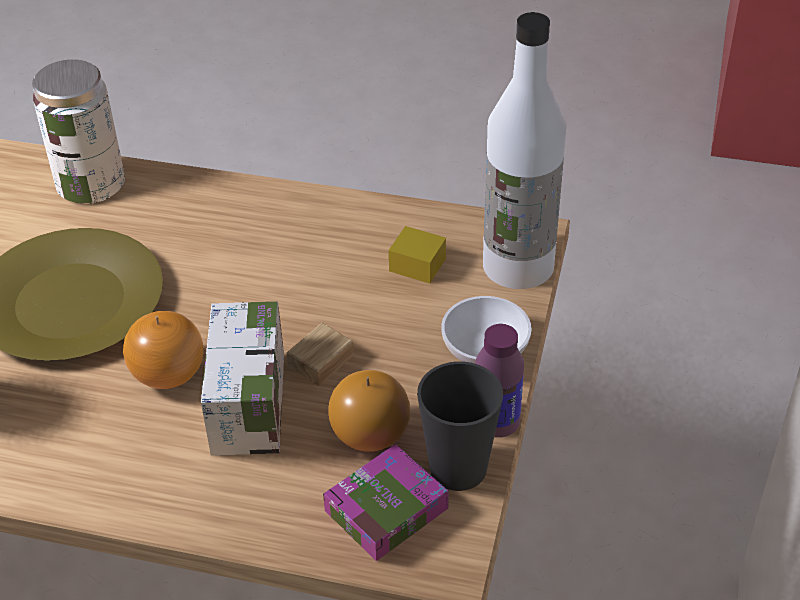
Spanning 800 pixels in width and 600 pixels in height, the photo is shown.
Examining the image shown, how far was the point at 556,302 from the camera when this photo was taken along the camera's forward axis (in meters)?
2.239

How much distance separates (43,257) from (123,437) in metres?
0.271

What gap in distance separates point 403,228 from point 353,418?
0.291m

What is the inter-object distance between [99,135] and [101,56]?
4.723ft

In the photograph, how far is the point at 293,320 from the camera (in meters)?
1.348

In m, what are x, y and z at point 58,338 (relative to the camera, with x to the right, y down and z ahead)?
(-0.346, 0.039, 1.330)

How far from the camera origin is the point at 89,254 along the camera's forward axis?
1413 mm

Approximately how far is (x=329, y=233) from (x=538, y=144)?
0.297 meters

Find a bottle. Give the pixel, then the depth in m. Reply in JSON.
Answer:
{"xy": [524, 167], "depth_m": 1.262}

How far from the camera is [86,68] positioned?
55.82 inches

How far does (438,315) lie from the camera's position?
1349 millimetres

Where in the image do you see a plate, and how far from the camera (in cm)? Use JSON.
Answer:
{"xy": [74, 292], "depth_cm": 137.8}

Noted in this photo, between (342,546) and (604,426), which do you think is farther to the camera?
(604,426)

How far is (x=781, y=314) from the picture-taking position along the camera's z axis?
86.96 inches

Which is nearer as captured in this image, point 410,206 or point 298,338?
point 298,338

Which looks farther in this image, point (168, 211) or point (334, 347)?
point (168, 211)

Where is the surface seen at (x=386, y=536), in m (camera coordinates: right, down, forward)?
(-0.012, 0.202, 1.124)

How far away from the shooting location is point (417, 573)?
1127 mm

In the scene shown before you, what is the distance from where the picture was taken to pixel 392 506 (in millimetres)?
1145
